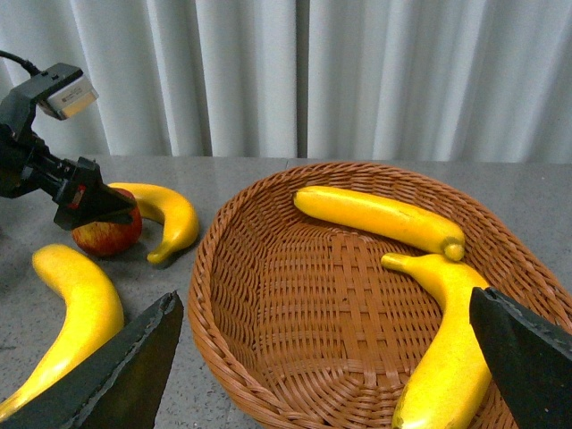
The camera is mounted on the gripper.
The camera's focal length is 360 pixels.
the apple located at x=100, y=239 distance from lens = 36.2 cm
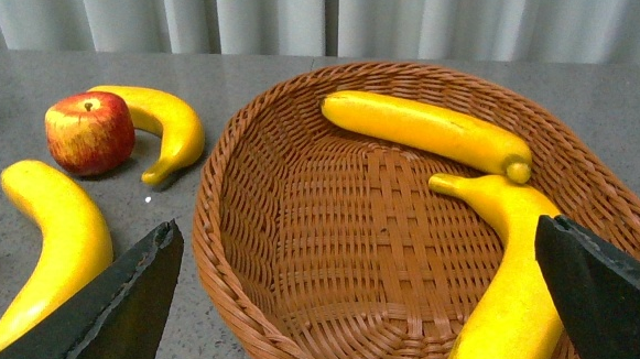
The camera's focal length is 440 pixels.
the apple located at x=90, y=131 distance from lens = 36.4 cm
